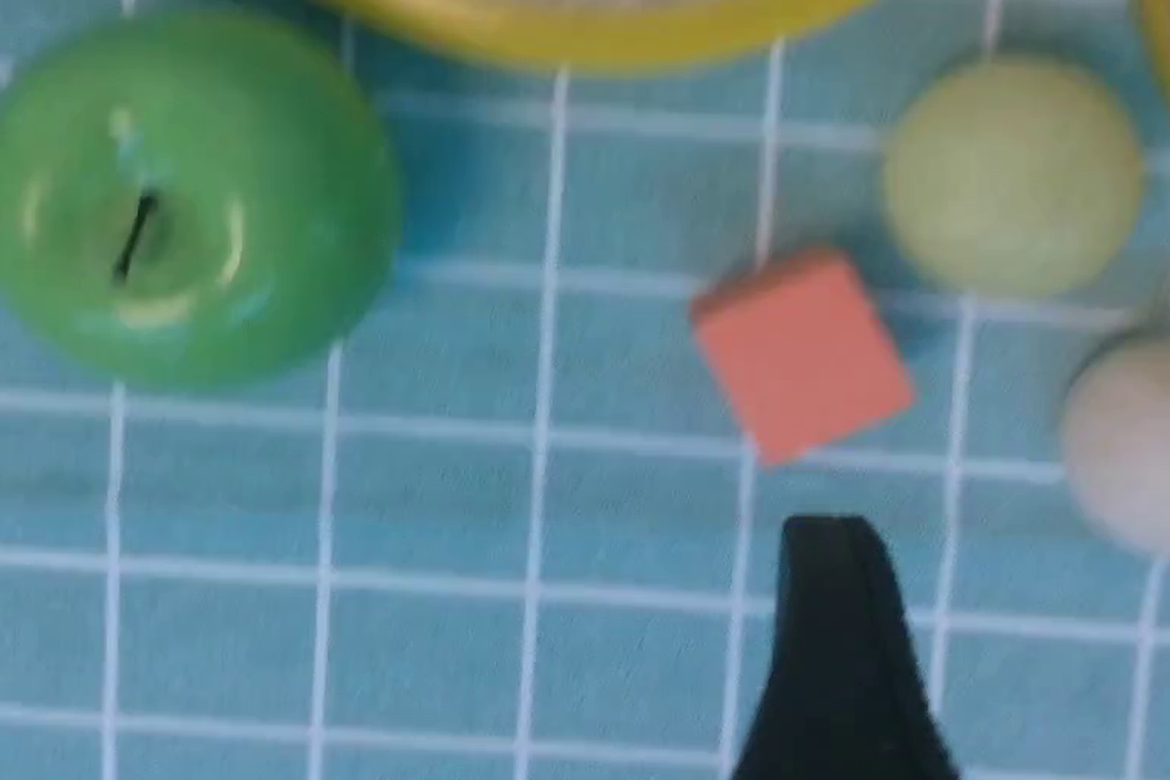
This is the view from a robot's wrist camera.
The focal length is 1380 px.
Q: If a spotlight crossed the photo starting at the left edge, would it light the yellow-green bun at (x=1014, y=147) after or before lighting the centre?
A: after
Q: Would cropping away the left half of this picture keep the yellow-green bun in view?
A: yes
